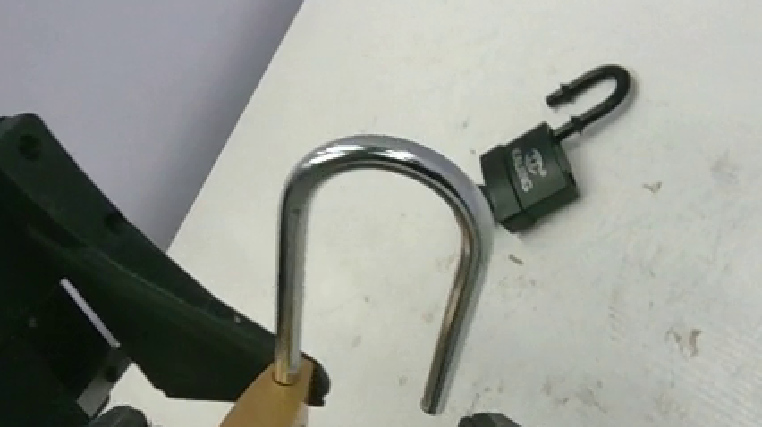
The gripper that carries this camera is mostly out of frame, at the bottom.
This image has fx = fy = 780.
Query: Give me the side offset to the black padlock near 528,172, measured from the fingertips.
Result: 5.2 in to the right.
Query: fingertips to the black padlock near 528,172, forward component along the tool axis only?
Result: 11.7 in.
